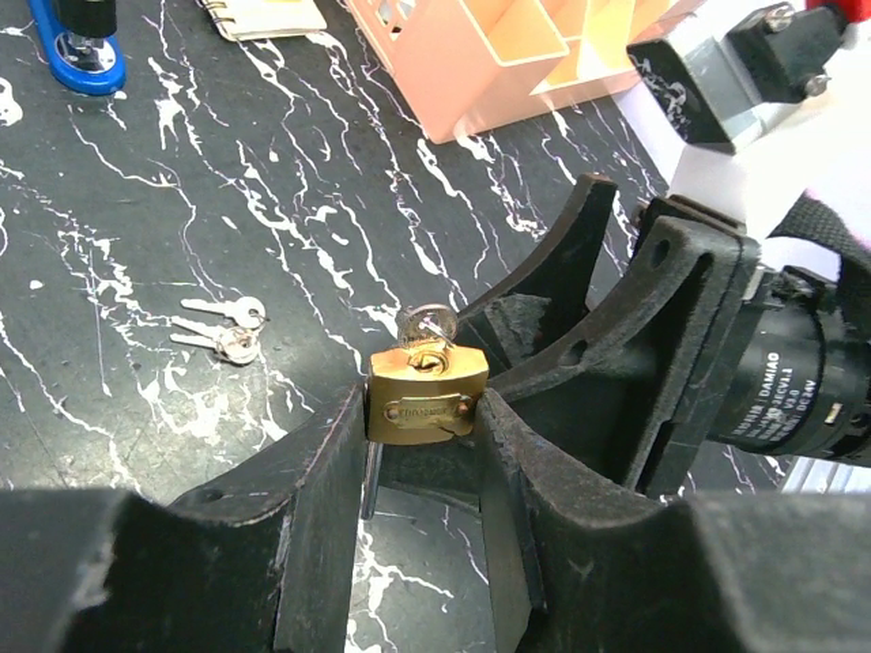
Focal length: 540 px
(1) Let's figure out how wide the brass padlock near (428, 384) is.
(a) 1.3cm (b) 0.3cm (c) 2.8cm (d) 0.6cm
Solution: (c) 2.8cm
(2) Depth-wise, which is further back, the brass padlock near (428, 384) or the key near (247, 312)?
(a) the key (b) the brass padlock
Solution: (a) the key
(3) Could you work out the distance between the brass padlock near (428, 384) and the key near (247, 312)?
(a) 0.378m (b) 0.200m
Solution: (b) 0.200m
